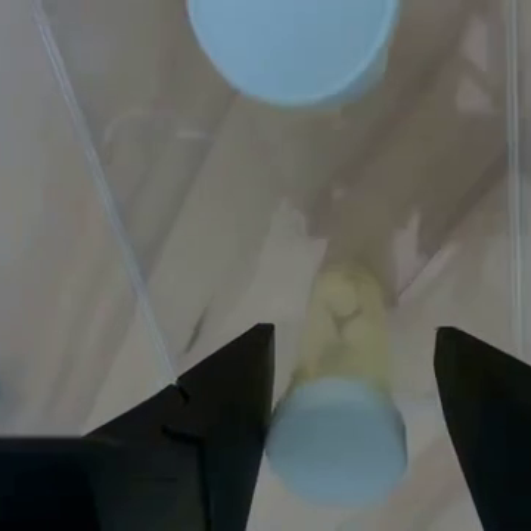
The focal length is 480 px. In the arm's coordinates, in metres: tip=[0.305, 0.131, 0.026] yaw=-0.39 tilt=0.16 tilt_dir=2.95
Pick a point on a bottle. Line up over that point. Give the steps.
Bottle: at (337, 421)
Spot straight below the gripper: (364, 353)
Offset right in the image ≈ -0.004 m
Offset up in the image ≈ 0.002 m
Image right, in the arm's axes = (cos(yaw), sin(yaw)) = (cos(-0.39), sin(-0.39)) = (0.925, -0.380)
Image up, in the arm's axes = (-sin(yaw), cos(yaw)) = (0.380, 0.925)
Move = offset right × image right + offset up × image up = -0.004 × (0.925, -0.380) + 0.002 × (0.380, 0.925) = (-0.003, 0.003) m
Target = tip + move = (0.305, 0.131) + (-0.003, 0.003) = (0.302, 0.134) m
Distance to move = √((-0.003)² + 0.003²) = 0.004 m
Lined up before moving (within 0.02 m)? 0.004 < 0.02, so yes
